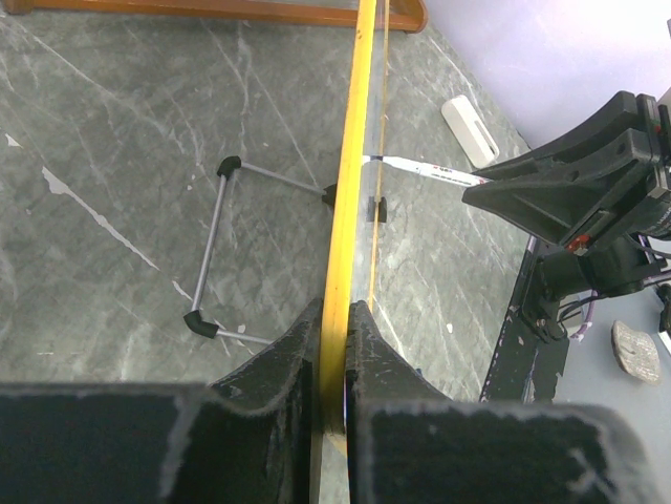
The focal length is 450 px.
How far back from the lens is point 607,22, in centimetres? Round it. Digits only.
64
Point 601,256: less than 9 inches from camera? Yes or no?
No.
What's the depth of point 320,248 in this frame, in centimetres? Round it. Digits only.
43
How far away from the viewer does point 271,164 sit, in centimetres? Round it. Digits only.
43
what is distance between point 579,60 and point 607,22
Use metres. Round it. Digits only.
0.06
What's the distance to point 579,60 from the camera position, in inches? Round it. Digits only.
27
